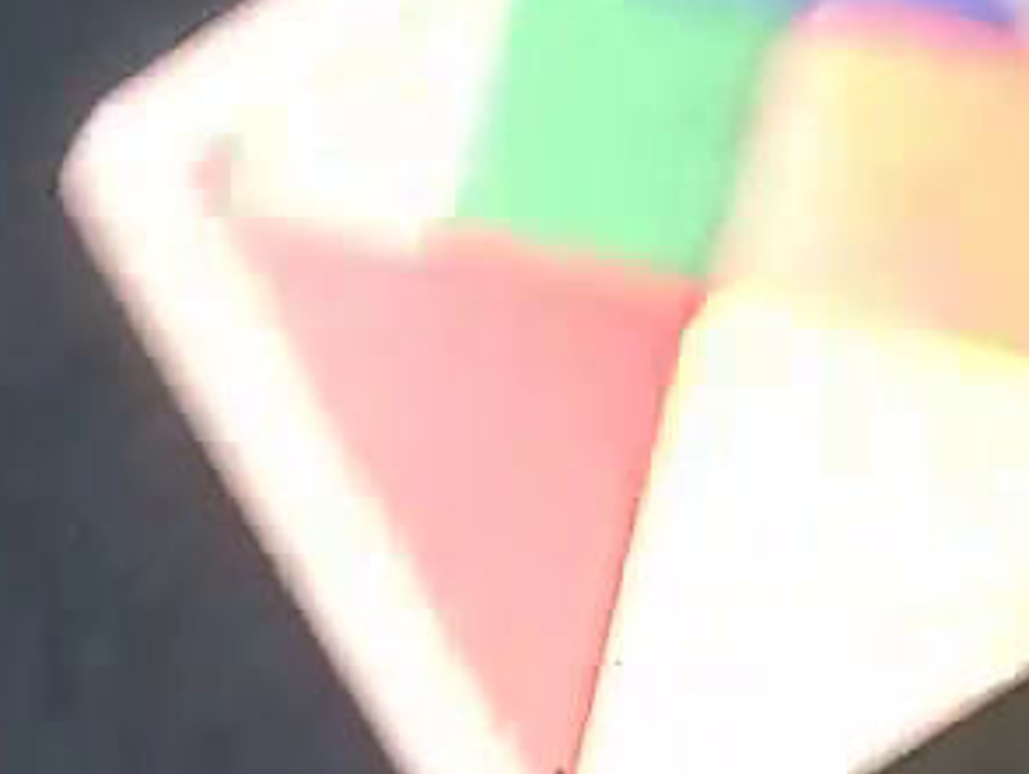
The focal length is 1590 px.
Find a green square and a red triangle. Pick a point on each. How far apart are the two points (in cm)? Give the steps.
Green square: pixel (603, 155), depth ≈ 20.1 cm
Red triangle: pixel (488, 372), depth ≈ 20.3 cm
Offset across the image ≈ 3.1 cm
Depth offset = 20.3 − 20.1 = 0.2 cm
Straight-line distance = √(offset across the image² + depth offset²) = √(3.1² + 0.2²) = 3.1 cm
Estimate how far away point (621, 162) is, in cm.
20.0
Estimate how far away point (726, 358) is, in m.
0.200
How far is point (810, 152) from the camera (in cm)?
19.7
